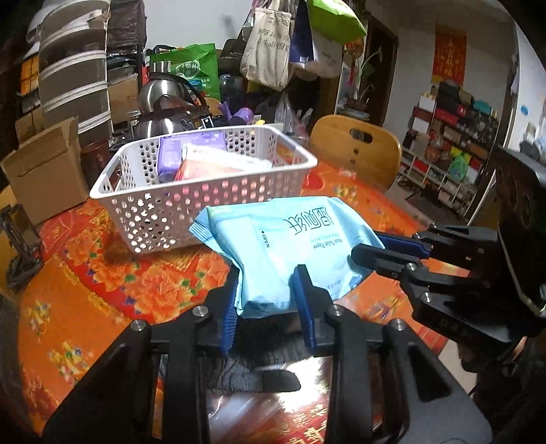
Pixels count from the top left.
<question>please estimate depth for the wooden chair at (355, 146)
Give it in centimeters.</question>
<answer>79</answer>
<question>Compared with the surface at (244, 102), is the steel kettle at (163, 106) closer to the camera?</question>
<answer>Yep</answer>
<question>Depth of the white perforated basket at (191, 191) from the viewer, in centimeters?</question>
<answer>22</answer>
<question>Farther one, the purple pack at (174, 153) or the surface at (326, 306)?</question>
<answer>purple pack at (174, 153)</answer>
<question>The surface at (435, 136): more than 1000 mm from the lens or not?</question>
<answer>Yep</answer>
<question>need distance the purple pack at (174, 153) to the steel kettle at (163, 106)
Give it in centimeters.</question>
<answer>20</answer>
